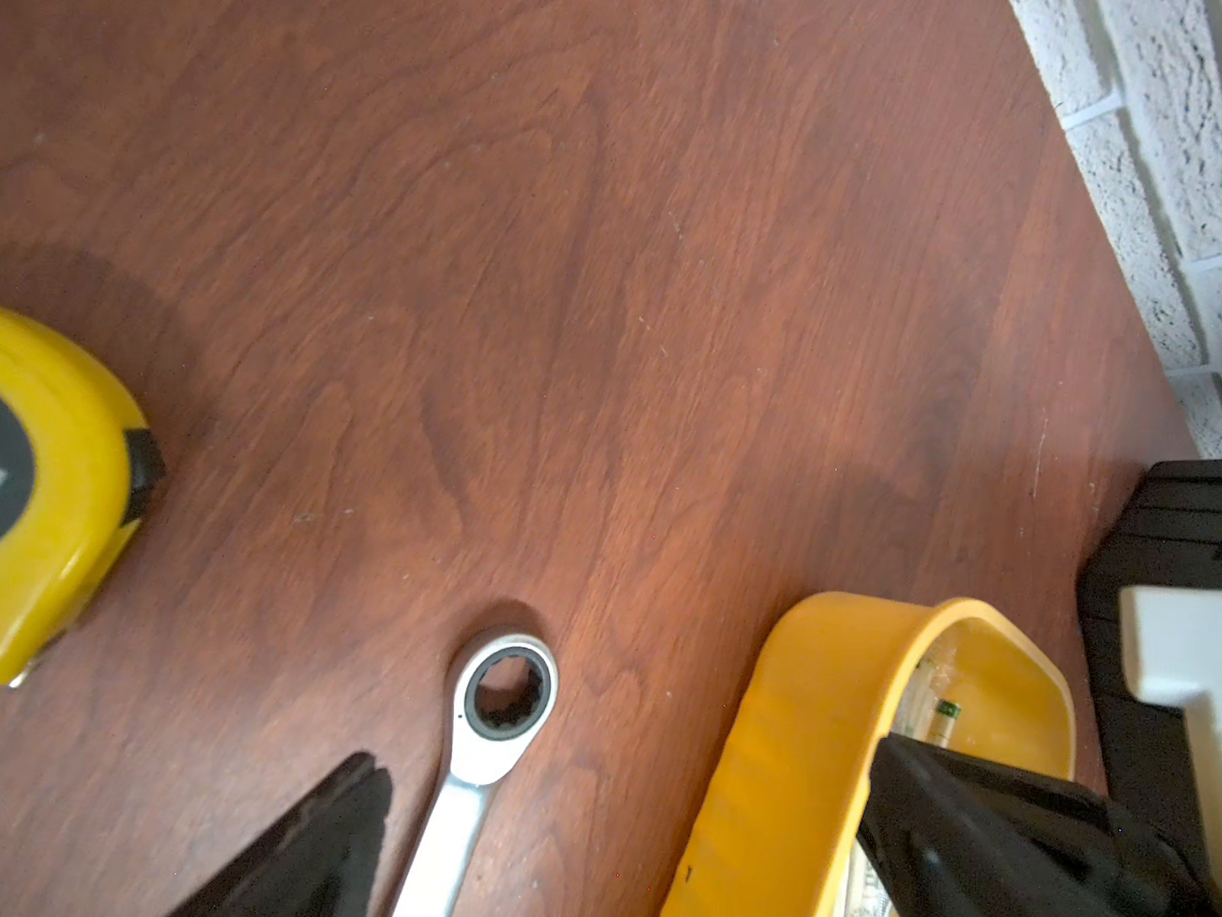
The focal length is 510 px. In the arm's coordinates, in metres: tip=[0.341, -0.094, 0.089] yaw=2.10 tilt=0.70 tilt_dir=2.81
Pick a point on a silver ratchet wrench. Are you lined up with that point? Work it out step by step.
Silver ratchet wrench: pixel (491, 737)
Where the gripper would land if lowered vertically: (521, 642)
Offset right in the image: about -0.009 m
Offset up in the image: about -0.024 m
Image right, in the arm's axes = (cos(yaw), sin(yaw)) = (cos(2.10), sin(2.10)) = (-0.505, 0.863)
Image up, in the arm's axes = (-sin(yaw), cos(yaw)) = (-0.863, -0.505)
Move = offset right * image right + offset up * image up = -0.009 * (-0.505, 0.863) + (-0.024) * (-0.863, -0.505) = (0.025, 0.004) m
Target = tip + move = (0.341, -0.094) + (0.025, 0.004) = (0.366, -0.090) m
Length of the move = sqrt(0.025^2 + 0.004^2) = 0.025 m
Lined up (within 0.02 m)? 0.025 >= 0.02, so no
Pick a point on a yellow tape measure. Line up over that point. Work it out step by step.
Yellow tape measure: pixel (38, 466)
Where the gripper would land if lowered vertically: (521, 642)
Offset right in the image: about -0.090 m
Offset up in the image: about 0.050 m
Image right, in the arm's axes = (cos(yaw), sin(yaw)) = (cos(2.10), sin(2.10)) = (-0.505, 0.863)
Image up, in the arm's axes = (-sin(yaw), cos(yaw)) = (-0.863, -0.505)
Move = offset right * image right + offset up * image up = -0.090 * (-0.505, 0.863) + 0.050 * (-0.863, -0.505) = (0.002, -0.103) m
Target = tip + move = (0.341, -0.094) + (0.002, -0.103) = (0.343, -0.197) m
Length of the move = sqrt(0.002^2 + (-0.103)^2) = 0.103 m
Lined up already (within 0.02 m)? 0.103 >= 0.02, so no
